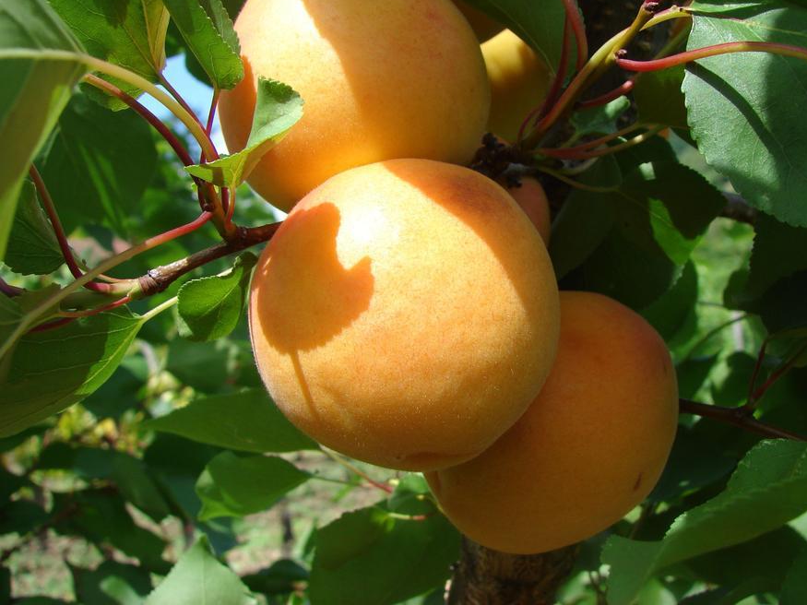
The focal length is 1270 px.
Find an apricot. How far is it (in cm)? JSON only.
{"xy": [405, 313], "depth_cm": 19.7}
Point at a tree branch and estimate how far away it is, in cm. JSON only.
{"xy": [200, 259], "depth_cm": 22.2}
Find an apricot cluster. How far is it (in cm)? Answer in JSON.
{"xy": [433, 272], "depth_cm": 19.9}
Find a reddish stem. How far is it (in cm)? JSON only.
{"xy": [751, 48], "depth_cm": 20.9}
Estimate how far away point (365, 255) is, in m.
0.200
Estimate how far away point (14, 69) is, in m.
0.166
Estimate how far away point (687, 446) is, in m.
0.304
